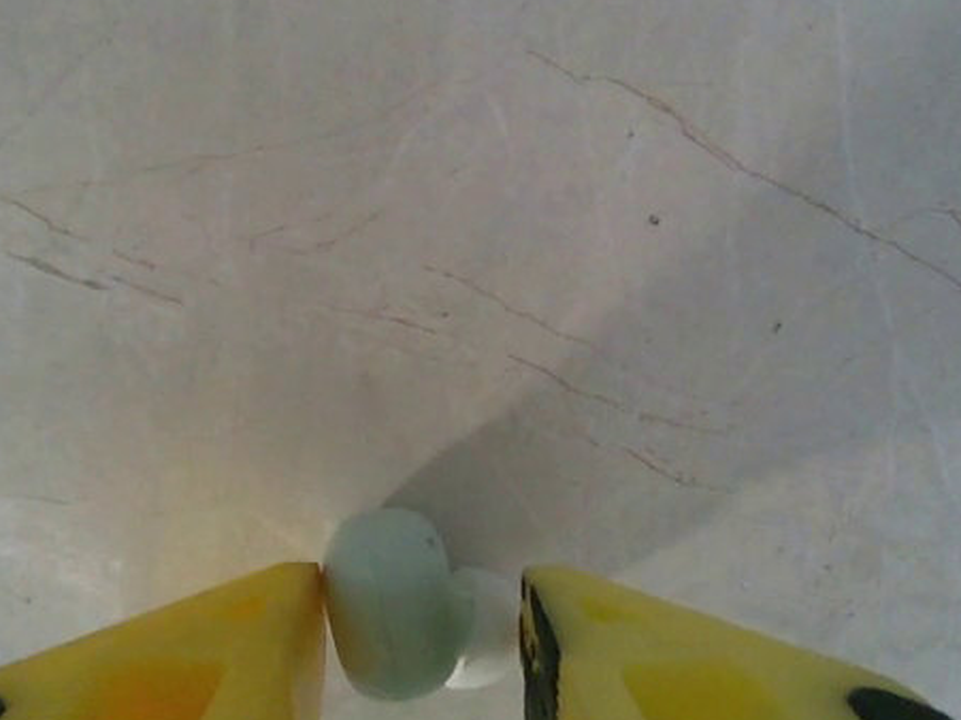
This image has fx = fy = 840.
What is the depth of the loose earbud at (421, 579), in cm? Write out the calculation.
Actual size: about 1.9 cm
Endpoints: (413, 512), (434, 690)
Apparent size = sqrt((434 - 413)^2 + (690 - 512)^2) = 179 px
Distance = focal length * actual size / apparent size = 840 * 1.9 / 179 = 8.9 cm
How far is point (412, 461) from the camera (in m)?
0.10
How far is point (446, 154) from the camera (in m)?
0.09
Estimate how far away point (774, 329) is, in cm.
10.0
